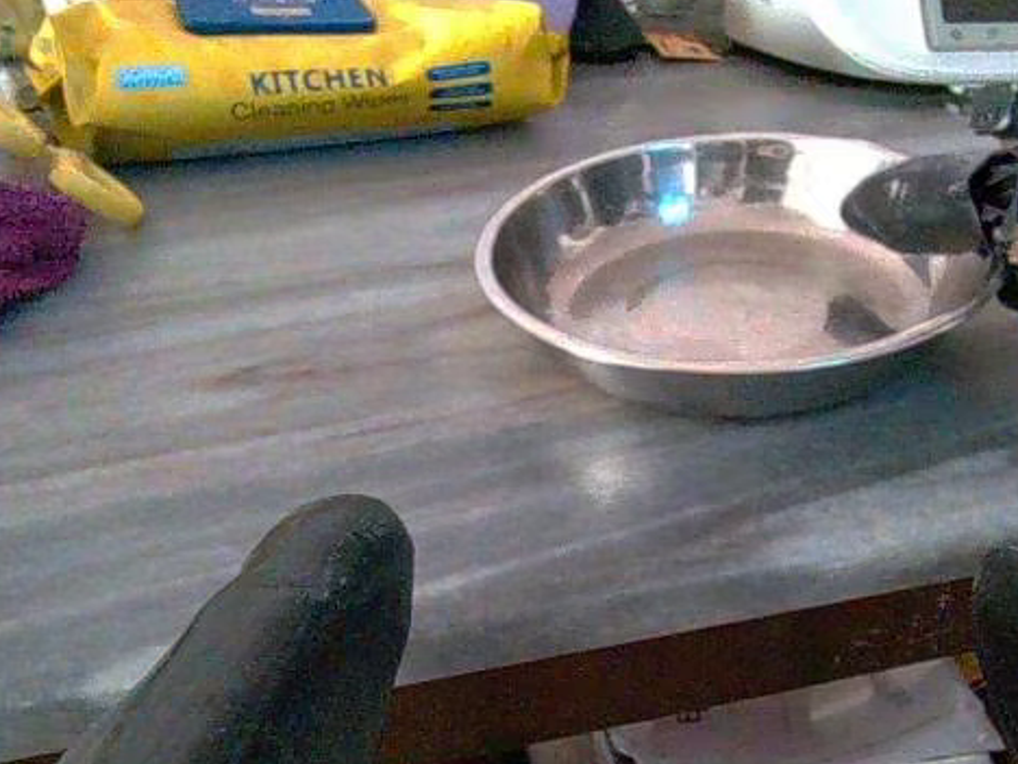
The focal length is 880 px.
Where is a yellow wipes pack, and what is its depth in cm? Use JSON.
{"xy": [142, 90], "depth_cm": 39.7}
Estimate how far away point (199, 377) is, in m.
0.281
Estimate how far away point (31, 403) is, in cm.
26.6
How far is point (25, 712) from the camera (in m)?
0.178
